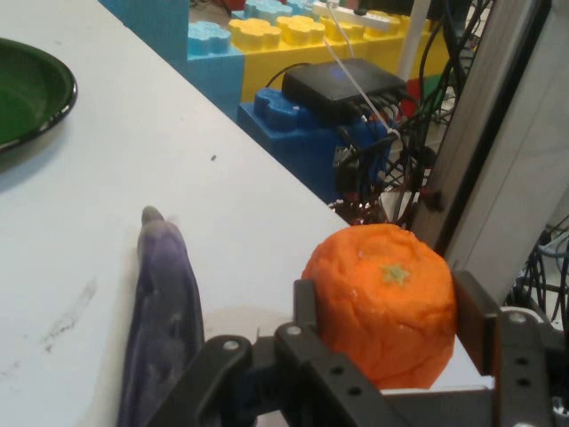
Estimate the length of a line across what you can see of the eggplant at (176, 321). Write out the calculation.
Real span ≈ 3.1 cm
Endpoints: (133, 316), (201, 324)
Span in pixels = √((201 - 133)² + (324 - 316)²) = 68 px
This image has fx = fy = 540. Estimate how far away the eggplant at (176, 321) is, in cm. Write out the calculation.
Depth = focal length · real span / span in pixels = 540 · 3.1 / 68 = 24.6 cm
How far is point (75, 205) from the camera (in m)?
0.343
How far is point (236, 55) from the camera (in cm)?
128.3
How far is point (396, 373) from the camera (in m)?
0.164
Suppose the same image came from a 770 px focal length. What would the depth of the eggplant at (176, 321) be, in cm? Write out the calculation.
Depth = focal length · real span / span in pixels = 770 · 3.1 / 68 = 35.1 cm
